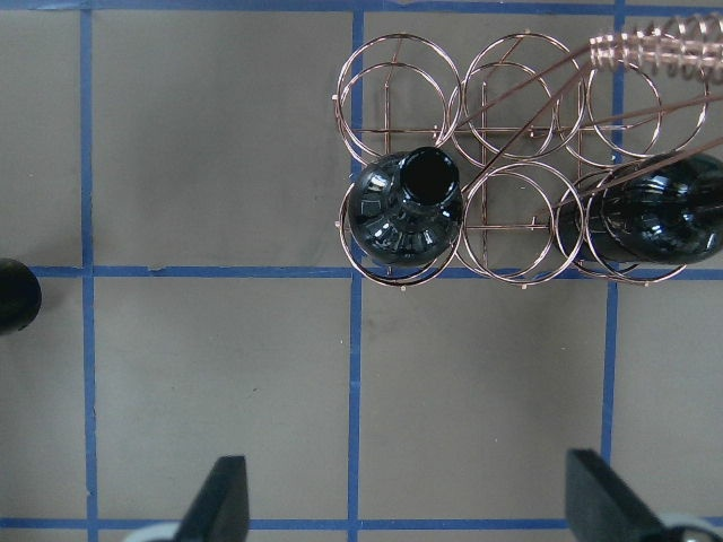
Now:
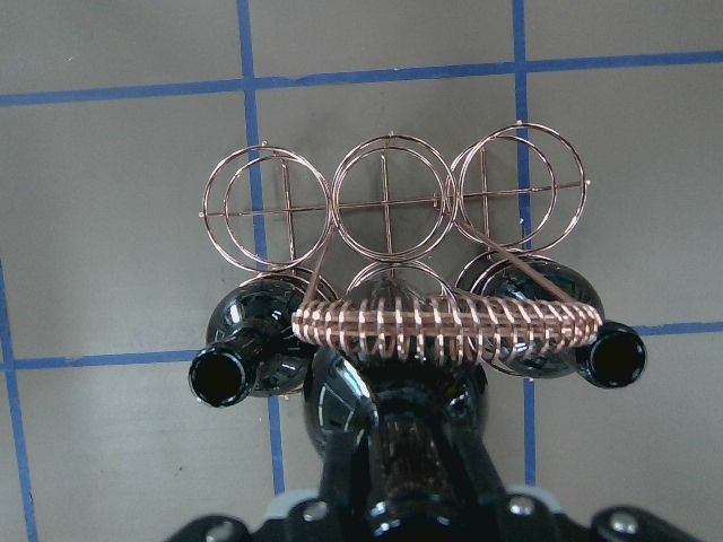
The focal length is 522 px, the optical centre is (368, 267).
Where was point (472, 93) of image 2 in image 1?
[573, 30]
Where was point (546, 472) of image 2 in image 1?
[623, 412]
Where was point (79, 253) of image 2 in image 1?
[173, 160]
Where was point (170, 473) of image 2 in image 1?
[243, 394]
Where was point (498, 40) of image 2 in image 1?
out of view
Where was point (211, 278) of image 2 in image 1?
[304, 194]
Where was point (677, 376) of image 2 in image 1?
out of view
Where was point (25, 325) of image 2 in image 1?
[109, 231]
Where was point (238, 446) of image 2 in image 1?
[316, 369]
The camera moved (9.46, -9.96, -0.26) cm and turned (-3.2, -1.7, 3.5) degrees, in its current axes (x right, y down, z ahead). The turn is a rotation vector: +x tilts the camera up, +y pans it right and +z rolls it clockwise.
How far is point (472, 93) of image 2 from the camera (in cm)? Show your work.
Same point in image 1: (573, 30)
Lens distortion: small
With the camera's turn undone = (573, 30) rotated by (3.2, 1.7, -3.5) degrees = (581, -22)
Parallax in y = -22 - 93 = -115 px
Pixels from centre = -22 - 267 = -289 px
Depth = (focal length · move down - pixels from centre · move ahead) / parallax = (522 · (-9.96) - (-289) · (-0.26)) / (-115) = (-5199.12 - 75.14) / (-115) = -5274.26 / (-115) = 45.9 cm
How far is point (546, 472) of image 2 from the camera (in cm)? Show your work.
Same point in image 1: (623, 412)
Lens distortion: small
With the camera's turn undone = (623, 412) rotated by (3.2, 1.7, -3.5) degrees = (647, 367)
Parallax in y = 367 - 472 = -105 px
Pixels from centre = 367 - 267 = 100 px
Depth = (focal length · move down - pixels from centre · move ahead) / parallax = (522 · (-9.96) - 100 · (-0.26)) / (-105) = (-5199.12 - (-26)) / (-105) = -5173.12 / (-105) = 49.3 cm
